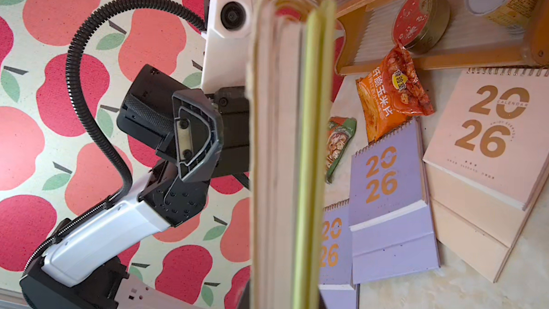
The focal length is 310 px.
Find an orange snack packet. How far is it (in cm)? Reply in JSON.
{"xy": [395, 99], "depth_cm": 51.0}
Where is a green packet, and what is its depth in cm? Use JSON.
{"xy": [343, 125], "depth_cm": 71.5}
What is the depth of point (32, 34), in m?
0.69
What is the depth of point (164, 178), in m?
0.33
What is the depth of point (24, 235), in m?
0.75
